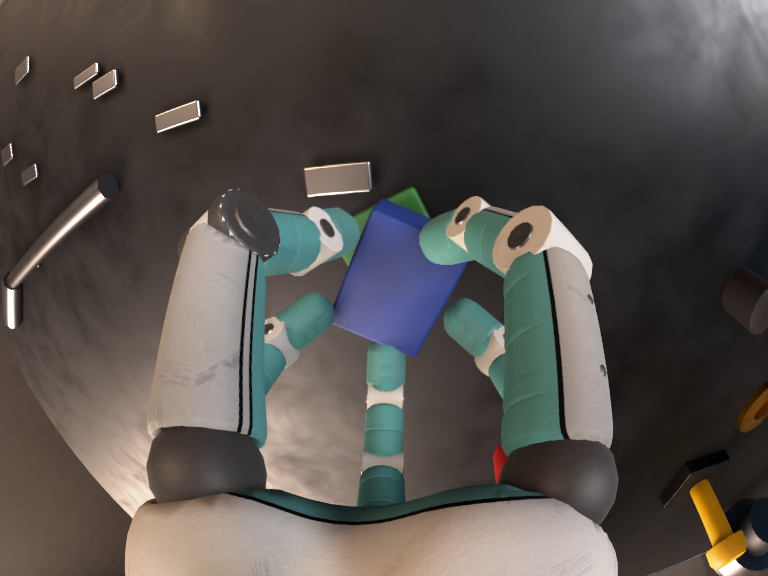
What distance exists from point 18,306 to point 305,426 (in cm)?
39.3

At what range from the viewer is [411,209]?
16.2cm

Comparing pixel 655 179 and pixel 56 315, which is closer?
pixel 655 179

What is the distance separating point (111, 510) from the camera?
2.196m

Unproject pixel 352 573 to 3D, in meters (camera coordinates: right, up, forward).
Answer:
(-0.004, -0.032, 0.029)

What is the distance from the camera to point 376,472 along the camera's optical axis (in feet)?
0.412

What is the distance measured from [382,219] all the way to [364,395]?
0.446 ft

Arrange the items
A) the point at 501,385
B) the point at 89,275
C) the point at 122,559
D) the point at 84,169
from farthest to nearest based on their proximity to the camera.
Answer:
the point at 122,559, the point at 89,275, the point at 84,169, the point at 501,385

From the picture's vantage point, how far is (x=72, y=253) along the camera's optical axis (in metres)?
0.211

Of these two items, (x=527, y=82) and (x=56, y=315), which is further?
(x=56, y=315)

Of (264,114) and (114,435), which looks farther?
(114,435)

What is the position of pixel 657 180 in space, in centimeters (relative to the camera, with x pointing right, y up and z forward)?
(14.9, 5.9, 13.9)

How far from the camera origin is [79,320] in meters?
0.244

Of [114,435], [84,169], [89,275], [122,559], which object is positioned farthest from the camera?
[122,559]

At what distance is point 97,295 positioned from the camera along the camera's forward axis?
225 millimetres

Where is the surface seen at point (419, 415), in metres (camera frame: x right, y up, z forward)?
(0.025, -0.088, 0.226)

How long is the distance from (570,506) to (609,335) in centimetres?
19.2

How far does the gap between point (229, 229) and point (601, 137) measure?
17.1cm

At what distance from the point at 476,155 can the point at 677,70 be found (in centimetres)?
13.4

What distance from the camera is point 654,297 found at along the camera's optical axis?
0.167 m

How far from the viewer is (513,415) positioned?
0.047 metres

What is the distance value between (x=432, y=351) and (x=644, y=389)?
0.170 m

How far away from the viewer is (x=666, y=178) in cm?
13.8
